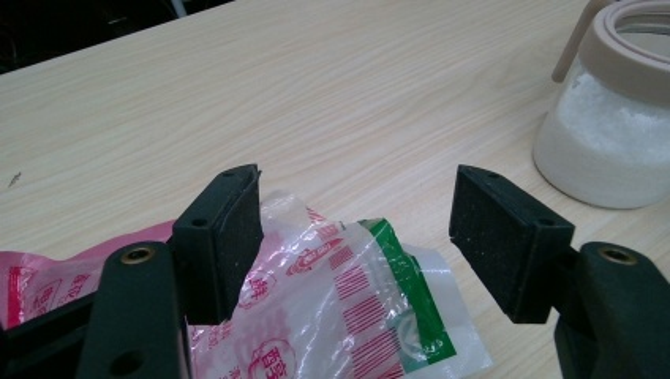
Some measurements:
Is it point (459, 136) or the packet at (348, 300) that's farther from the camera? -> point (459, 136)
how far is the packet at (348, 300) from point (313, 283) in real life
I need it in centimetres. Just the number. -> 1.6
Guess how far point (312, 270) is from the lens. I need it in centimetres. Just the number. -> 14.2
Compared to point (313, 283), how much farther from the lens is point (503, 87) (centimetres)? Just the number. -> 15.9
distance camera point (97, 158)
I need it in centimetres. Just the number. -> 28.7
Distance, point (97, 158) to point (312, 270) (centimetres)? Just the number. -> 24.7
